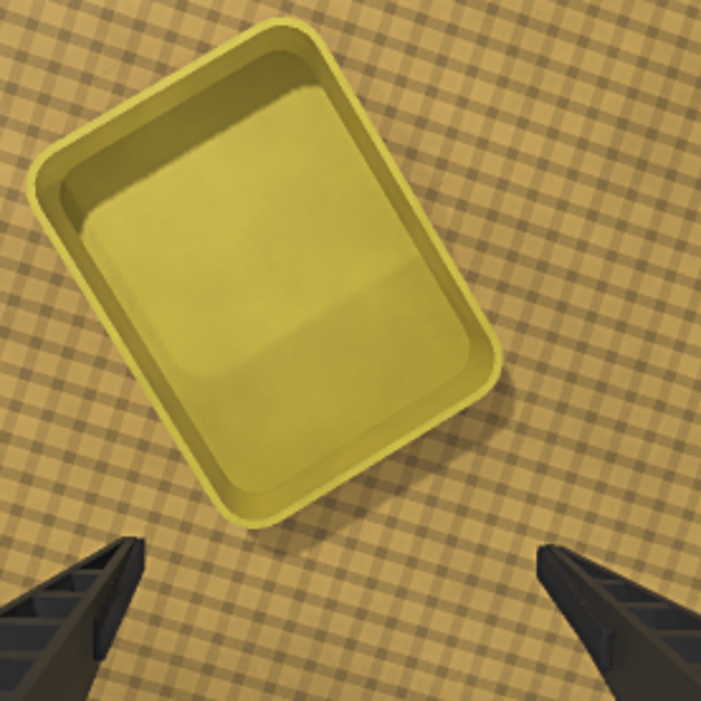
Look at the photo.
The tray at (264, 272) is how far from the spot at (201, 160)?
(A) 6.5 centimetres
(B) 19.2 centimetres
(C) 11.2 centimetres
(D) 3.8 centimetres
(A)
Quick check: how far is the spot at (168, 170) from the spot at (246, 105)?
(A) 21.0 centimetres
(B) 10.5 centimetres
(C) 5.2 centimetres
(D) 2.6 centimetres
(C)
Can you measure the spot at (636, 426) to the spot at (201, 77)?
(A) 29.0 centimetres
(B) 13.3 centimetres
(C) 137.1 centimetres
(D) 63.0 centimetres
(A)
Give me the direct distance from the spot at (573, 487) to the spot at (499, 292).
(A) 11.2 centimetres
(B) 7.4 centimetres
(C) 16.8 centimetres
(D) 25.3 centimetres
(A)
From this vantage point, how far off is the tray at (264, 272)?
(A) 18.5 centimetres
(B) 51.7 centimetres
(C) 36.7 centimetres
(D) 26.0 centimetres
(C)
